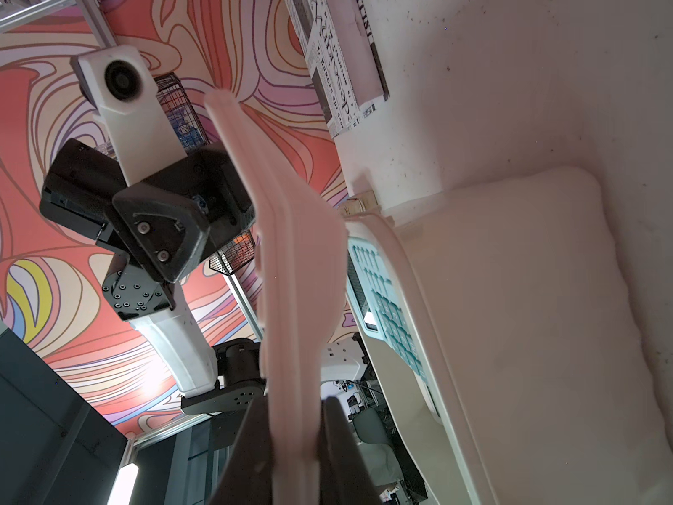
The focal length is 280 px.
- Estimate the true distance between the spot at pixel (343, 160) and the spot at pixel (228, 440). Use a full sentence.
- The spot at pixel (228, 440) lies at a distance from the spot at pixel (343, 160) of about 0.564 m.
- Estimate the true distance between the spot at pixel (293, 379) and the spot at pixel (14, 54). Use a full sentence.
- The spot at pixel (14, 54) lies at a distance from the spot at pixel (293, 379) of about 0.806 m.
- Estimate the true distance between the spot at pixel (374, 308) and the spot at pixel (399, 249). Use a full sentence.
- The spot at pixel (399, 249) lies at a distance from the spot at pixel (374, 308) of about 0.165 m.
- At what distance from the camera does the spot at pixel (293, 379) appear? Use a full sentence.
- Measured from the camera, the spot at pixel (293, 379) is 0.081 m away.
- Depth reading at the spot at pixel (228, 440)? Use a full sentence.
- The camera is separated from the spot at pixel (228, 440) by 0.443 m.
